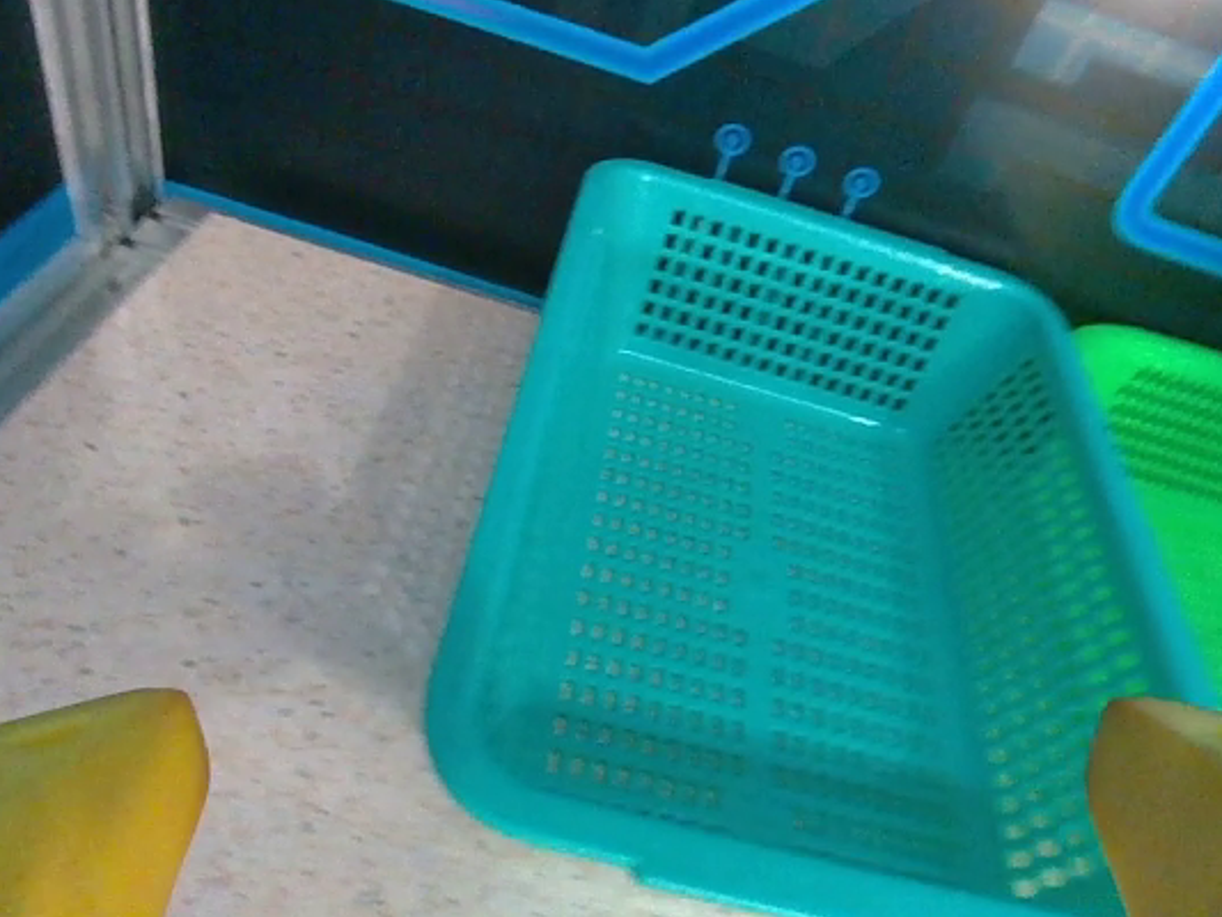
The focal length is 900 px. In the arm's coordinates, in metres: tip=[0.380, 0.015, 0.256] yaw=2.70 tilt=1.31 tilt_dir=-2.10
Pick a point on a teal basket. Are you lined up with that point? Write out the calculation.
Teal basket: pixel (810, 594)
Where the gripper would land if lowered vertically: below the image
Error right in the image ≈ 0.153 m
Error up in the image ≈ 0.210 m
Image right, in the arm's axes = (cos(yaw), sin(yaw)) = (cos(2.70), sin(2.70)) = (-0.904, 0.427)
Image up, in the arm's axes = (-sin(yaw), cos(yaw)) = (-0.427, -0.904)
Move = error right · image right + error up · image up = 0.153 · (-0.904, 0.427) + 0.210 · (-0.427, -0.904) = (-0.228, -0.125) m
Goal = tip + move = (0.380, 0.015) + (-0.228, -0.125) = (0.152, -0.110) m
Distance to move = √((-0.228)² + (-0.125)²) = 0.260 m
Lined up (within 0.02 m)? 0.260 ≥ 0.02, so no
